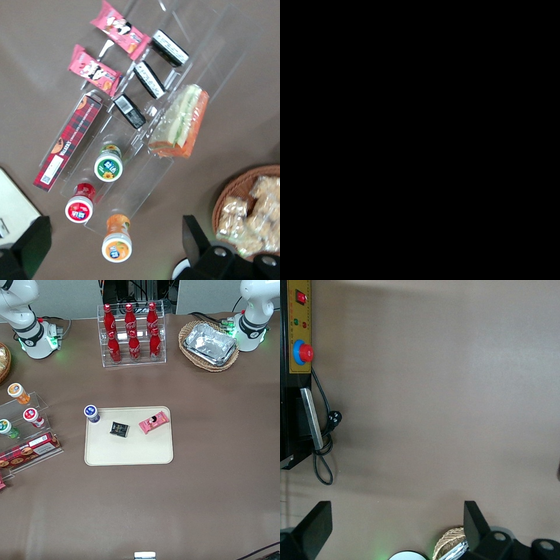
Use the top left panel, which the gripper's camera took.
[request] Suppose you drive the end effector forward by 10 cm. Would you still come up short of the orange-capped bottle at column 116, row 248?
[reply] Yes
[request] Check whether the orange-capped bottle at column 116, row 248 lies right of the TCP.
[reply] No
